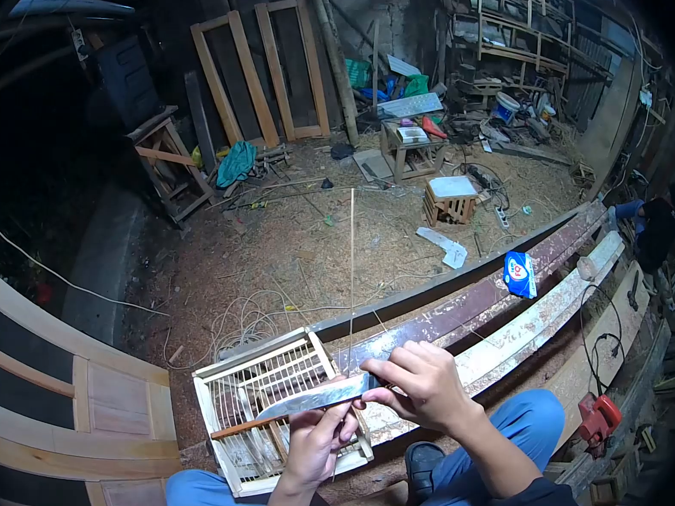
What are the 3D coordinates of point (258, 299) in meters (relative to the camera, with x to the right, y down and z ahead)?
(-0.443, 0.263, 1.425)

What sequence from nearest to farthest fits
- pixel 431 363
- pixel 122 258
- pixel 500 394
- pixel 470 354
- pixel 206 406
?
pixel 431 363, pixel 206 406, pixel 470 354, pixel 500 394, pixel 122 258

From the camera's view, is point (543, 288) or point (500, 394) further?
point (543, 288)

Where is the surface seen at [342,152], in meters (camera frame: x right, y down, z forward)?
(0.047, -0.849, 2.105)

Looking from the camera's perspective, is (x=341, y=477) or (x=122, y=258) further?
(x=122, y=258)

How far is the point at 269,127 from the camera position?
2.153 m

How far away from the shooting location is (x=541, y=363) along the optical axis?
0.896 meters

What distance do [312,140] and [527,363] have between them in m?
2.314

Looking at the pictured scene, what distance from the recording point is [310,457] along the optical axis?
8.18 inches

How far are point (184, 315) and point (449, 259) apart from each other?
5.341ft

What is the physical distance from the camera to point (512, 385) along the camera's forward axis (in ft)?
2.827

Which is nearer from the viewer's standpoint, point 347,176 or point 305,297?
point 305,297

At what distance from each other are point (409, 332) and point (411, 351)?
0.472 m

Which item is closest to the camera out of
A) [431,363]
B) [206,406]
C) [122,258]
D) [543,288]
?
[431,363]

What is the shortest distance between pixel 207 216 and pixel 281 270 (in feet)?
2.826

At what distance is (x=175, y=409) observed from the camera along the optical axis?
1.035 m

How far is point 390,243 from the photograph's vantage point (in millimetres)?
1564

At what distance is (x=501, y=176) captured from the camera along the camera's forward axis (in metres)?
1.818

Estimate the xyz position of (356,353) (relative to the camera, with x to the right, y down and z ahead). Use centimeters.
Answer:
(5.5, 27.3, 67.8)

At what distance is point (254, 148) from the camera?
1972 mm

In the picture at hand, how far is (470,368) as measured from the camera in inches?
24.64

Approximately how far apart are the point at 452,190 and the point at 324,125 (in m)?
1.431

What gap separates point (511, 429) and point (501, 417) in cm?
3.9
